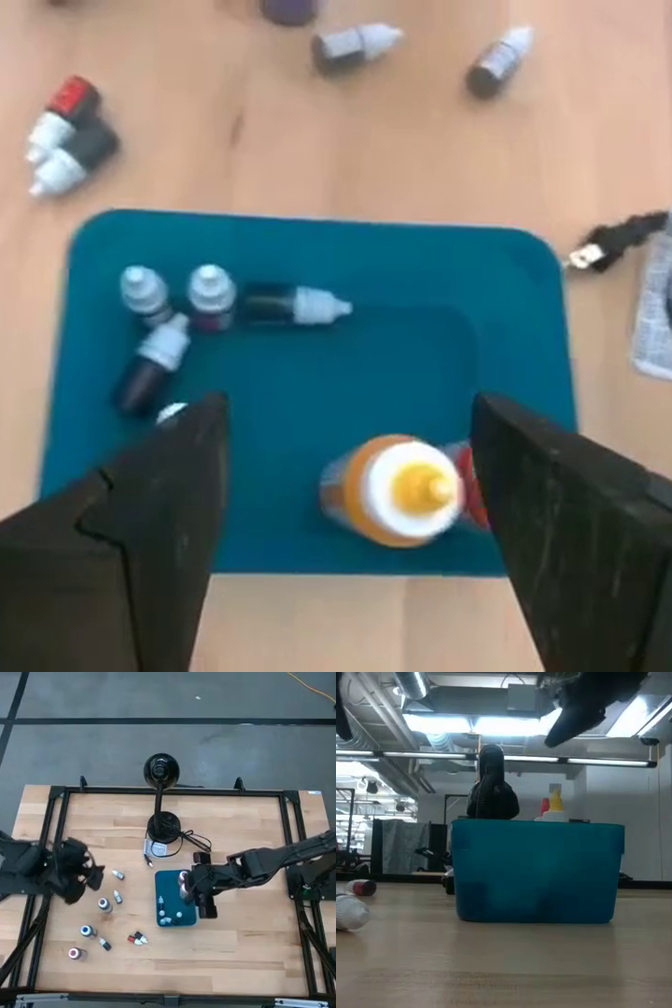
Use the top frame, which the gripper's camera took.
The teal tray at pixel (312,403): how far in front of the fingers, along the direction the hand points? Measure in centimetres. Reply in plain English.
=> The axial distance from the jaws to the teal tray at pixel (312,403) is 14.9 centimetres.
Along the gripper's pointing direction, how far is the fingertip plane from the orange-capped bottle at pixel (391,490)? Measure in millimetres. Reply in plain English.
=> Moving straight along its axis, the tool tip reaches the level of the orange-capped bottle at pixel (391,490) after 50 millimetres.
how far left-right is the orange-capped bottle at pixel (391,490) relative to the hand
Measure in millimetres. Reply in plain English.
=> The lateral offset of the orange-capped bottle at pixel (391,490) from the gripper fingertips is 16 millimetres right.
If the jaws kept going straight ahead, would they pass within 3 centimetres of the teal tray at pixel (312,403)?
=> No
